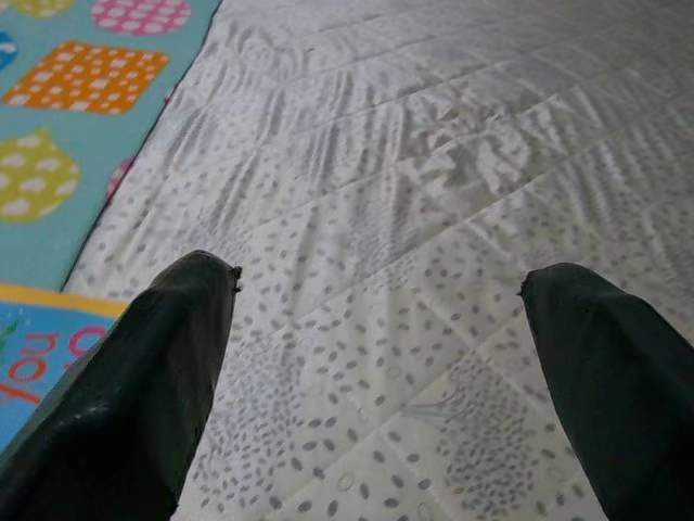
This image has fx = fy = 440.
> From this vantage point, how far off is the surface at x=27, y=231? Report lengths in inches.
Roughly 13.6 inches
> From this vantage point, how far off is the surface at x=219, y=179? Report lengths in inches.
Roughly 16.1 inches
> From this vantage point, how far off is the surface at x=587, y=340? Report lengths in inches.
Roughly 3.1 inches
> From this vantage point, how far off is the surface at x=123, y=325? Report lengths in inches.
Roughly 2.6 inches
